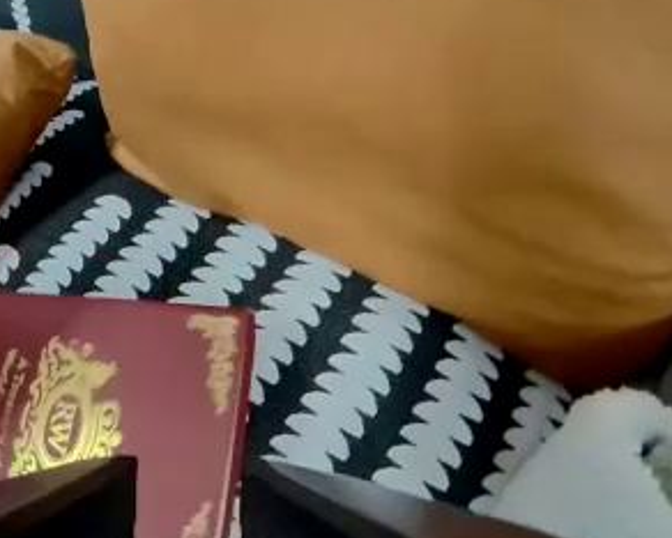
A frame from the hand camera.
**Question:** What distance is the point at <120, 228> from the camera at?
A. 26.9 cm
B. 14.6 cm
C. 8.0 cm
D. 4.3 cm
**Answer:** A.

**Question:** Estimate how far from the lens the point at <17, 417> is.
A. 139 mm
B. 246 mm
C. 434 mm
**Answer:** A.

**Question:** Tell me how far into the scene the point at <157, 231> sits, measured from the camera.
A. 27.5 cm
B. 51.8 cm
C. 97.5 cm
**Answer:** A.

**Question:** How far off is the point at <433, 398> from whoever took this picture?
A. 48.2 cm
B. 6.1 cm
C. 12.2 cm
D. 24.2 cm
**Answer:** D.

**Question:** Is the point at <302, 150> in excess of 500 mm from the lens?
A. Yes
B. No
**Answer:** B.

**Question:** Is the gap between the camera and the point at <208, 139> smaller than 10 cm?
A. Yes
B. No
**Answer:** B.

